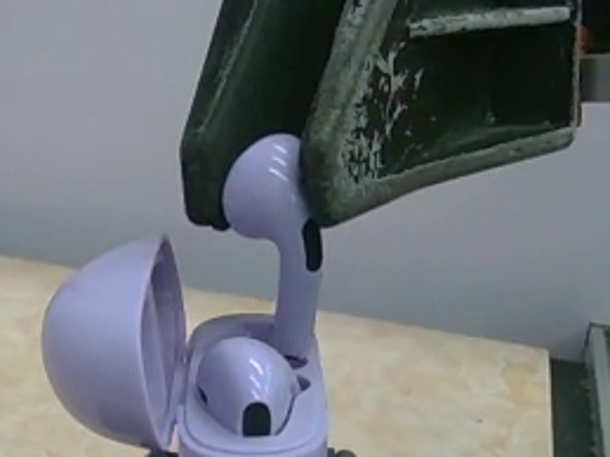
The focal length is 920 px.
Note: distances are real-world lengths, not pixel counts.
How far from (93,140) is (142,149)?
0.160ft

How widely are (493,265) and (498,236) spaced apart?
0.084 ft

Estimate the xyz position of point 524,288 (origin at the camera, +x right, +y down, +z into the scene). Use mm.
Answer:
(189, 54, 812)

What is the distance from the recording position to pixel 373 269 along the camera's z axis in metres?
0.835

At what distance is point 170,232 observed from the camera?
86.1cm

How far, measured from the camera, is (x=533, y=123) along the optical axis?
17.9cm

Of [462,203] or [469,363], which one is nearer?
[469,363]

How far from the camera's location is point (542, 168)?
778 mm

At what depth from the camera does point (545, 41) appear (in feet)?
0.577

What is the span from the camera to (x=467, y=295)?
82.4 cm

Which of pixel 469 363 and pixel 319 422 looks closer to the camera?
pixel 319 422

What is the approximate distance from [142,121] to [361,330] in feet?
0.896

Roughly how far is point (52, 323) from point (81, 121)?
757 mm

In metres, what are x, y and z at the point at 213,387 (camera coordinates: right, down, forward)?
(-0.012, 0.021, 0.119)

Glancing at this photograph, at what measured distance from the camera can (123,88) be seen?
2.727 feet

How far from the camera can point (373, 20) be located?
0.429 ft

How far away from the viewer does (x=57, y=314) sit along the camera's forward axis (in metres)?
0.120

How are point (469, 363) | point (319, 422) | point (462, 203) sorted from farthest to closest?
point (462, 203) > point (469, 363) > point (319, 422)

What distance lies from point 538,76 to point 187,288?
2.195ft

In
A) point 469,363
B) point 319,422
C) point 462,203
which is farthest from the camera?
point 462,203

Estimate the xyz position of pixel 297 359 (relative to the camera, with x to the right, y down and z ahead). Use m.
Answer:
(-0.001, 0.019, 0.131)

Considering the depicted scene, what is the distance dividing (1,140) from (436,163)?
2.596 ft
